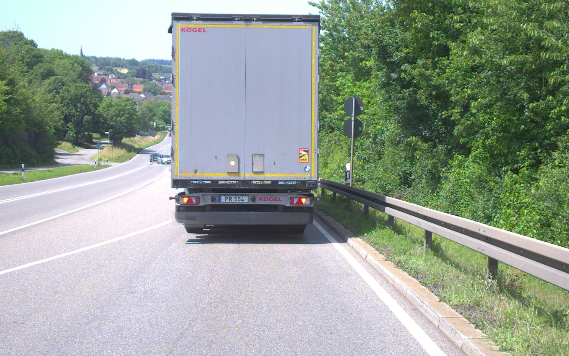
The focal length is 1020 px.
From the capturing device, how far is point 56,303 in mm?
10495

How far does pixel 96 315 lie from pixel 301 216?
811 cm

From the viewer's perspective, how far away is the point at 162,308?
10238 millimetres

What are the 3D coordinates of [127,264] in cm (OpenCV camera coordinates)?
(-218, 125, 1425)

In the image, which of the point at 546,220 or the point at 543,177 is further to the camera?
the point at 543,177

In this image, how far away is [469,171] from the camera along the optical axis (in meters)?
23.1

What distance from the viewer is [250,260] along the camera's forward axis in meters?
14.8

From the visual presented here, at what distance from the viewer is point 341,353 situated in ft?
26.2

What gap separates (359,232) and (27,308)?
9996 mm

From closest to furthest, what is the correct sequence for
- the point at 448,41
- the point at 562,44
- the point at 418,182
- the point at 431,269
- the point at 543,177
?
the point at 431,269 < the point at 562,44 < the point at 543,177 < the point at 448,41 < the point at 418,182

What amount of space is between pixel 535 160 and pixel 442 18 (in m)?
5.56

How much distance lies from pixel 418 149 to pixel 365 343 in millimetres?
22842

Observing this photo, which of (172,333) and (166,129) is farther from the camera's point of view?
(166,129)

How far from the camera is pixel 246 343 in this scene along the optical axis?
8.39m

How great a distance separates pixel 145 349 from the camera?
8.06 metres

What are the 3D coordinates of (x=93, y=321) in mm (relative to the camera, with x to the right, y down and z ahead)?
(-1746, 1344, 9366)

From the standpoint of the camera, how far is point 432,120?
30530 millimetres

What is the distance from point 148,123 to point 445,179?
13.4 metres

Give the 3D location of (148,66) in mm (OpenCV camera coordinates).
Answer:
(-2290, -1831, 17266)

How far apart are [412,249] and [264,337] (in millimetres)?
6280

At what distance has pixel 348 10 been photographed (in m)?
44.9

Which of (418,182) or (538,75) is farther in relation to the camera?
(418,182)

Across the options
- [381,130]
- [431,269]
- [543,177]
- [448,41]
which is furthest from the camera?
[381,130]
